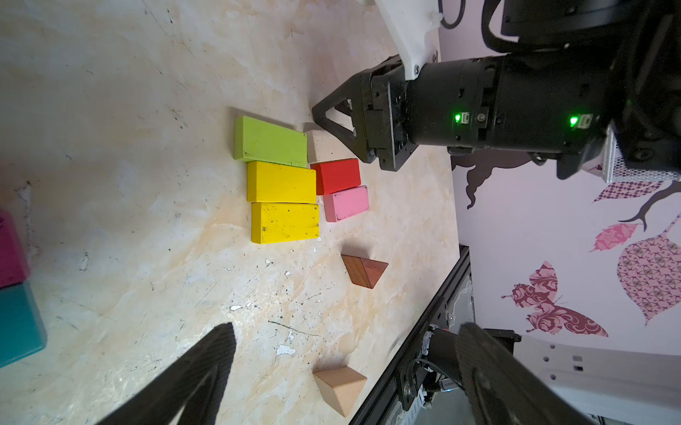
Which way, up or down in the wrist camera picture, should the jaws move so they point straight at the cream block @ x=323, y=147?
Up in the wrist-cam view.
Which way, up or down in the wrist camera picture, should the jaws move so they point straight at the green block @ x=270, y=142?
Up in the wrist-cam view.
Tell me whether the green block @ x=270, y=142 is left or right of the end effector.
Left, that's it.
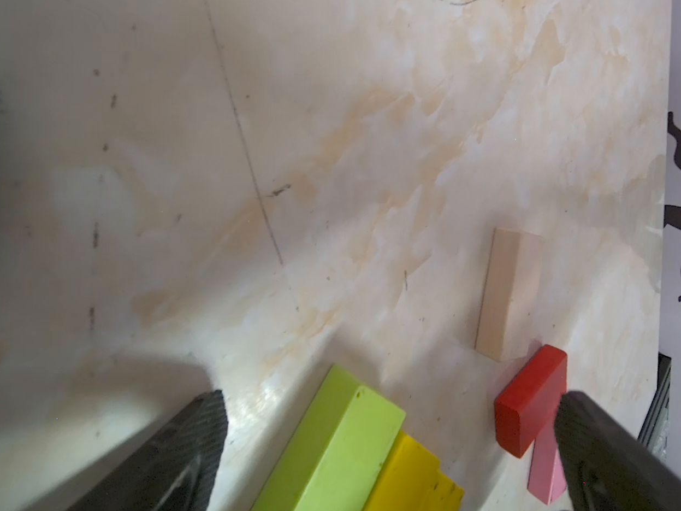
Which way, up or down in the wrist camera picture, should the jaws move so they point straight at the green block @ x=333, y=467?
Down in the wrist-cam view.
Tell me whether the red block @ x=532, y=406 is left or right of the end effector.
Right, that's it.
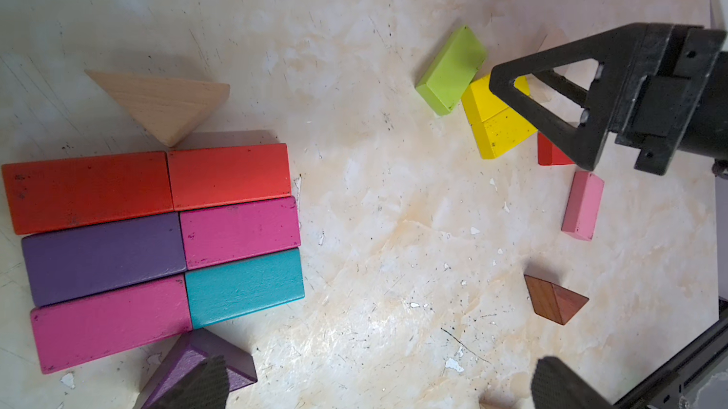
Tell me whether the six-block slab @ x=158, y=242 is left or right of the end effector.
Left, that's it.
